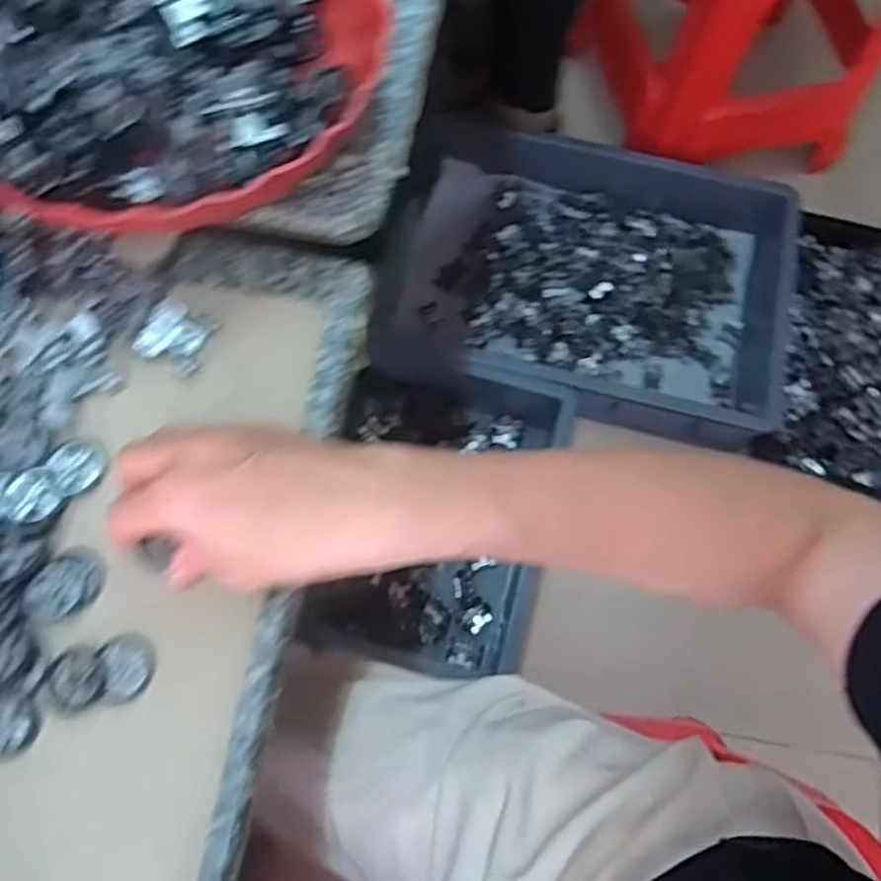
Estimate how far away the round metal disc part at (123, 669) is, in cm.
34.3
